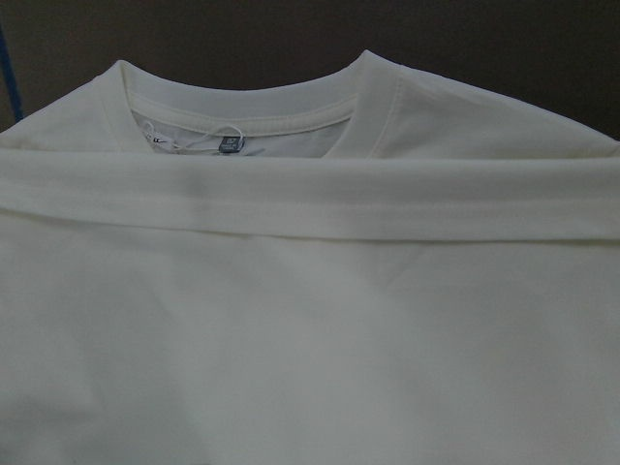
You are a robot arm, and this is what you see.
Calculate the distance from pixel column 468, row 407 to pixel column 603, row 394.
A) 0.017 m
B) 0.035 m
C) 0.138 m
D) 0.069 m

D

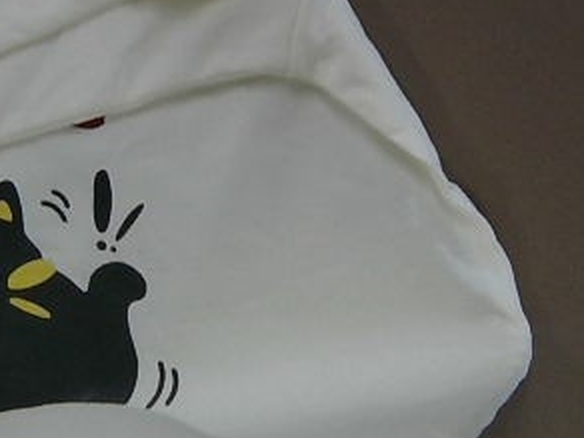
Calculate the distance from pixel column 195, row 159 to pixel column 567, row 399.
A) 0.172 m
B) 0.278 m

A

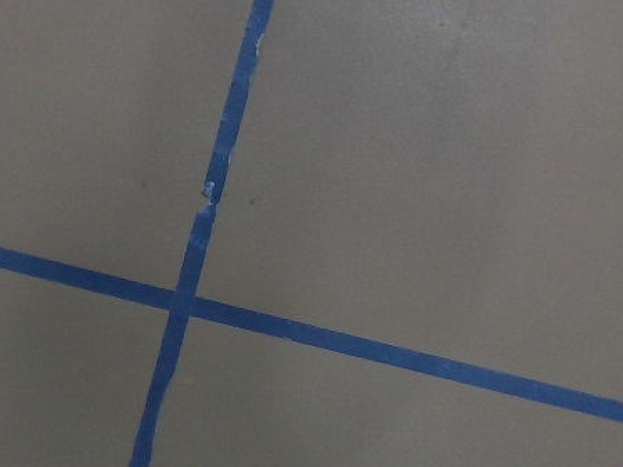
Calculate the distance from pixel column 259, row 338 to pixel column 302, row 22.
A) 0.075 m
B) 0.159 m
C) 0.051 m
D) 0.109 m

B

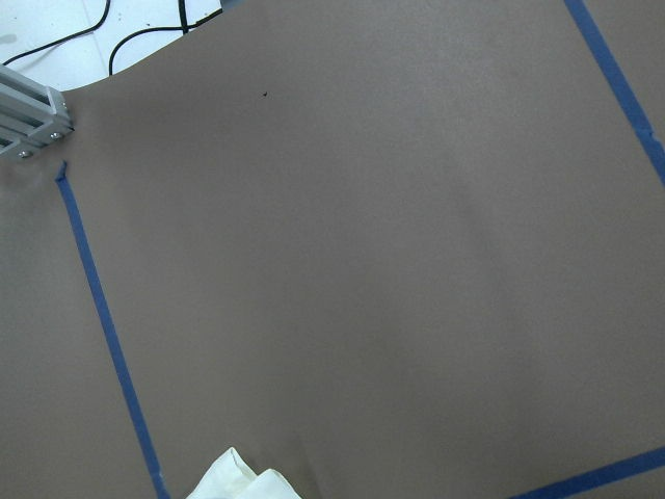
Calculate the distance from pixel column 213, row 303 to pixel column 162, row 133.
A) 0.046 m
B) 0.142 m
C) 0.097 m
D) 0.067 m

B

